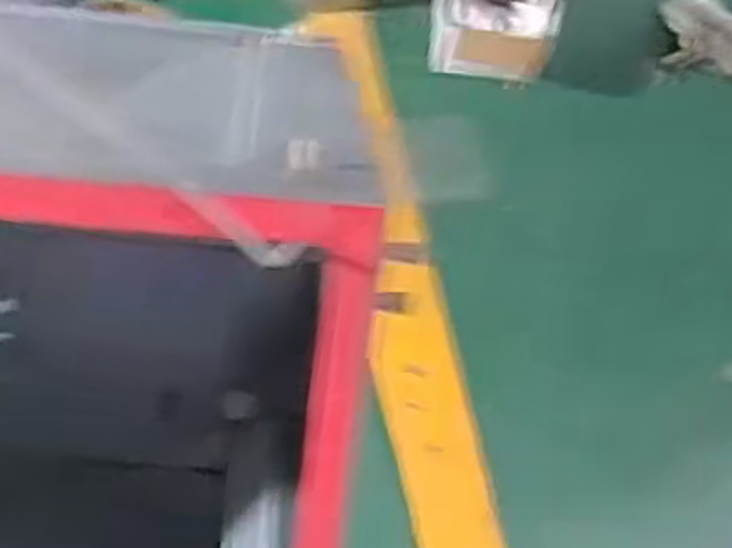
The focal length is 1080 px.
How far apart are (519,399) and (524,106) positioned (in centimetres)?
39.1

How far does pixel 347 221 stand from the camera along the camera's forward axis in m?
0.347

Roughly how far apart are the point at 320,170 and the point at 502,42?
110.3 centimetres

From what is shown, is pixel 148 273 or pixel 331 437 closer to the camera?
pixel 331 437

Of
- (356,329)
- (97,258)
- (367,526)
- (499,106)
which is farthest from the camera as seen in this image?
(499,106)

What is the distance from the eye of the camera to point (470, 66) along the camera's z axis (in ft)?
4.668

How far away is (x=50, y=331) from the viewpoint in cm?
69.6

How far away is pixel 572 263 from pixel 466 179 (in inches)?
8.63

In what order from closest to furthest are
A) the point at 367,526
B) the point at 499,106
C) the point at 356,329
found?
the point at 356,329 < the point at 367,526 < the point at 499,106

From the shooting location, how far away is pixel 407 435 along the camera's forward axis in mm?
1327

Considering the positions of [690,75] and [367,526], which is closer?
[367,526]

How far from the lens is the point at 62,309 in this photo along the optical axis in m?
0.694

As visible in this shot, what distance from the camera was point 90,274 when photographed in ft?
2.270

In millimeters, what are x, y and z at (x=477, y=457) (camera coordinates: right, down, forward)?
(134, 222, 1301)

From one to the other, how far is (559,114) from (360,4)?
306 mm

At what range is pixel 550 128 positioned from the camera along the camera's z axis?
140.6 cm

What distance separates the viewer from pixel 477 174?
1.444 metres

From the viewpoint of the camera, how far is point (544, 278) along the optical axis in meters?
1.320

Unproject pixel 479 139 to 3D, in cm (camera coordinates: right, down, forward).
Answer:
(14.9, -17.7, 145.7)

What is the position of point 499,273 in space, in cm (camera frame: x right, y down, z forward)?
(16.7, 0.0, 137.2)

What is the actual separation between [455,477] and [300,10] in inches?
26.21

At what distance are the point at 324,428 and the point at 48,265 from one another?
37.3cm

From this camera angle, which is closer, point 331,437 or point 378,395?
point 331,437
